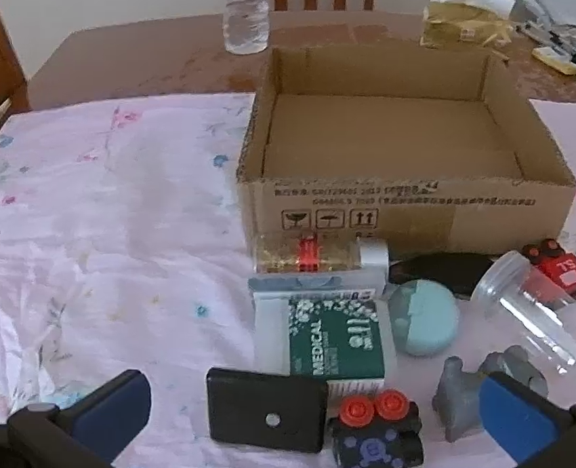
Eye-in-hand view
When the spot at pixel 440,242 and the spot at pixel 12,207 are compared by camera distance, the farther is the spot at pixel 12,207.
Between the spot at pixel 293,244 and the spot at pixel 205,70, the one that comes first in depth is the spot at pixel 293,244.
Measured from the camera, the spot at pixel 547,1 sits behind the spot at pixel 101,365 by 88 cm.
The distance between the camera and the spot at pixel 279,164 comes out to 45 cm.
As the crow flies, the spot at pixel 279,164 to the spot at pixel 101,365 is 23 cm.
